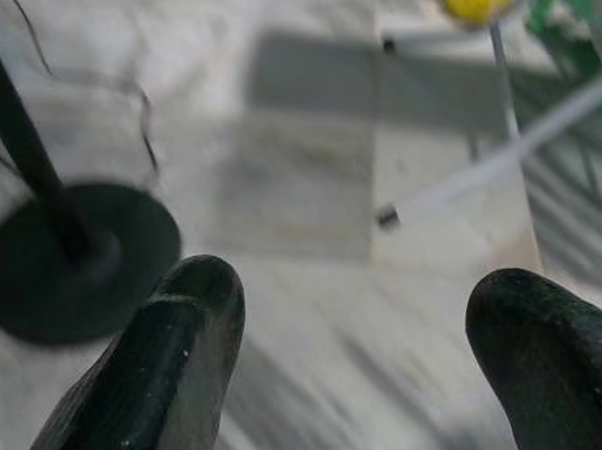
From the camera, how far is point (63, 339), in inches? Approx. 29.8 inches
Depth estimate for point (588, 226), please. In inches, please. Approx. 36.6 inches
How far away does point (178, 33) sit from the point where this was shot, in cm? Approx. 114.3 centimetres
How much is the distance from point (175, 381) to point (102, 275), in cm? Approx. 79.4 centimetres
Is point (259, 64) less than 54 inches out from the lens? Yes
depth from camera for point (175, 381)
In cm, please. Approx. 6.3 centimetres
